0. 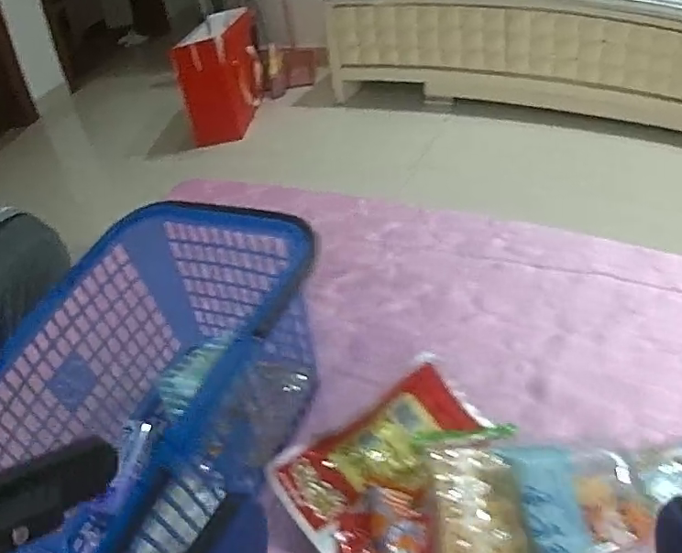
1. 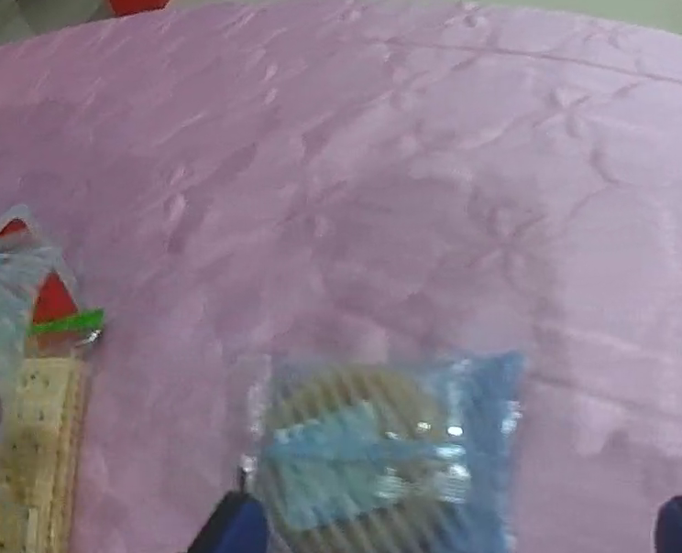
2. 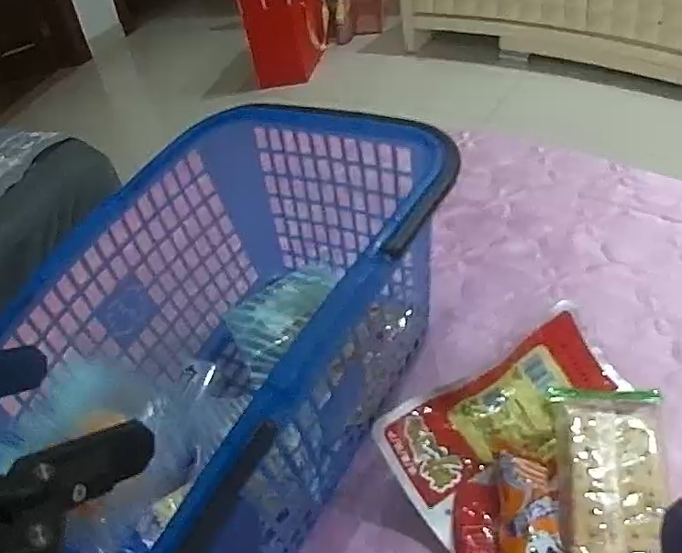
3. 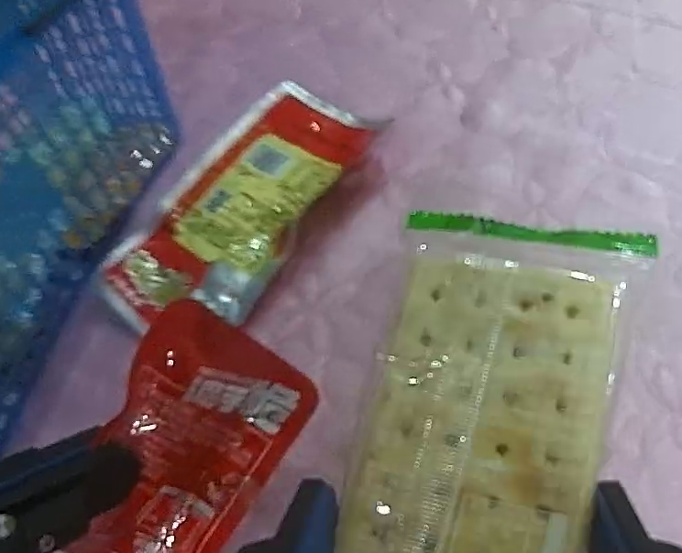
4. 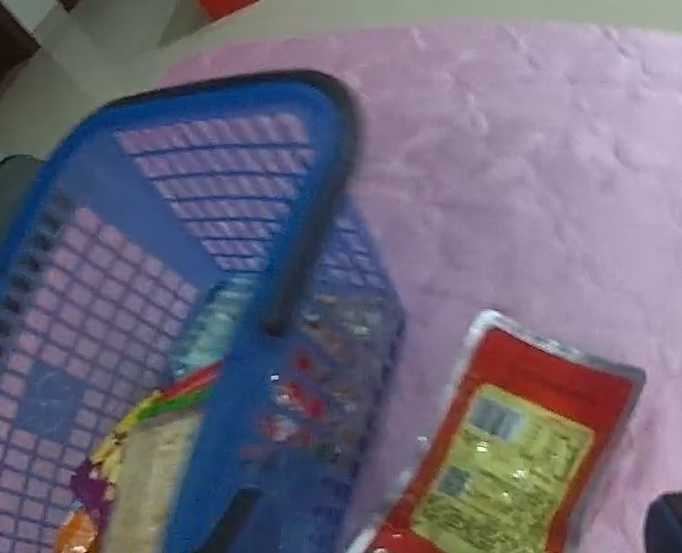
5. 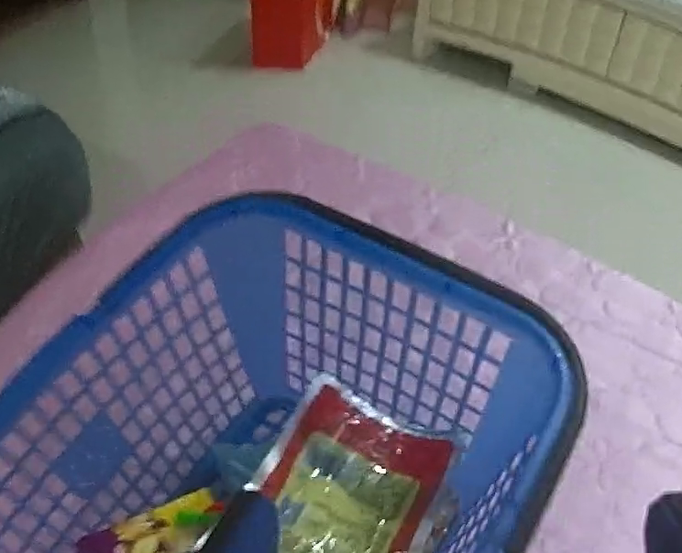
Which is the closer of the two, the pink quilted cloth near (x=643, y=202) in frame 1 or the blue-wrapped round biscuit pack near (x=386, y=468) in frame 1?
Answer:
blue-wrapped round biscuit pack
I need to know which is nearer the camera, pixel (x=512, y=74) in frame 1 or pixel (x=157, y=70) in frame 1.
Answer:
pixel (x=512, y=74) in frame 1
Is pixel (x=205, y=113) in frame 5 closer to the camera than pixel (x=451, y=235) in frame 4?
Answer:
no
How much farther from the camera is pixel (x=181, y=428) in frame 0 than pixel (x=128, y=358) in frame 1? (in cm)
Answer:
4
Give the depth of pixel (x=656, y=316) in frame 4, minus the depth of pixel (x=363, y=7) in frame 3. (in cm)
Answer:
-13
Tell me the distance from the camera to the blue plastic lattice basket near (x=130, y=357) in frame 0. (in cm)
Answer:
43
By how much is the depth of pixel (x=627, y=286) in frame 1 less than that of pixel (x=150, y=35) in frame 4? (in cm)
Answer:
157
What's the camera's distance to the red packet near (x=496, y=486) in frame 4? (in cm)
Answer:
21
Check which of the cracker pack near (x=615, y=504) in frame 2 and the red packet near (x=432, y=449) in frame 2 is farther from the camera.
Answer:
red packet
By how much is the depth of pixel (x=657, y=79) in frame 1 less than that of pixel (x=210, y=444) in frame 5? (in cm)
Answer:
8
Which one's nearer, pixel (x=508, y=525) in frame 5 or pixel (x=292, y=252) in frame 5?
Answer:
pixel (x=508, y=525) in frame 5
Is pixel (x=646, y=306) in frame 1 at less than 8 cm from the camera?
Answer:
no
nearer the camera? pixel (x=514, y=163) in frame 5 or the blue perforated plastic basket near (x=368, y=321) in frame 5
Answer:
blue perforated plastic basket near (x=368, y=321) in frame 5
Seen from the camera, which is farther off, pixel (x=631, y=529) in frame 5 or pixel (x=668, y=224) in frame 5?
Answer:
pixel (x=668, y=224) in frame 5
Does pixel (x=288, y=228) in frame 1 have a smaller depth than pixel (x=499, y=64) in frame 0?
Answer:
yes
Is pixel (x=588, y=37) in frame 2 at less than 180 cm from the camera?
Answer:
yes
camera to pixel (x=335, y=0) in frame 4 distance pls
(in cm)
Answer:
133
